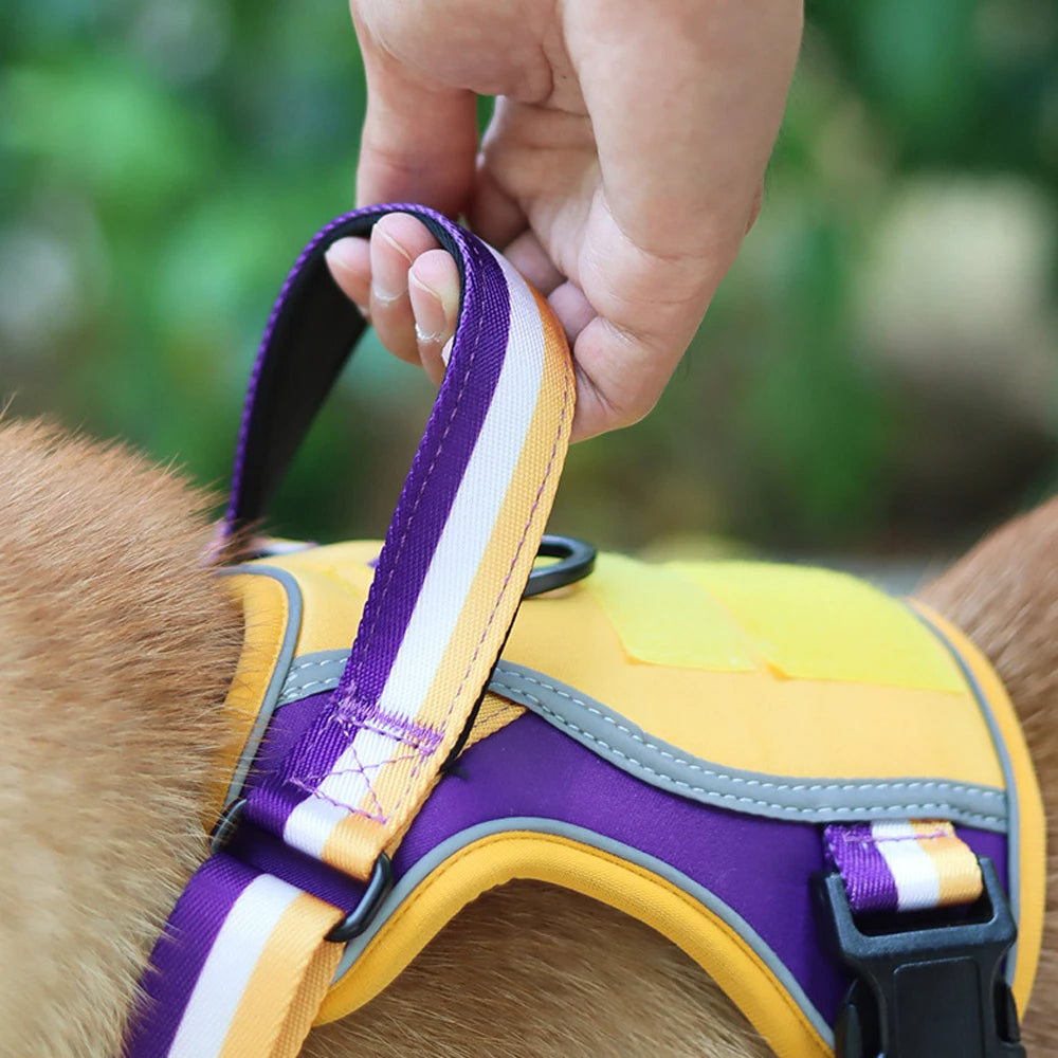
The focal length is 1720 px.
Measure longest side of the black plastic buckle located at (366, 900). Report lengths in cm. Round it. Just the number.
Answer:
4
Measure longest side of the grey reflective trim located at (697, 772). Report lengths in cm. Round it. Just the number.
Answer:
19
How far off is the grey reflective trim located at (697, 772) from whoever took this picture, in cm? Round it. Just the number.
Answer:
45
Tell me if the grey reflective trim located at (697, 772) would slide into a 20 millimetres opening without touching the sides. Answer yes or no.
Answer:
yes
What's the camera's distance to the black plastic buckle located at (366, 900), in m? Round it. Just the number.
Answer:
0.40
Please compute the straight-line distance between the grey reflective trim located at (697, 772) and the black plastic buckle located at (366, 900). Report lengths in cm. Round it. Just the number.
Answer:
10
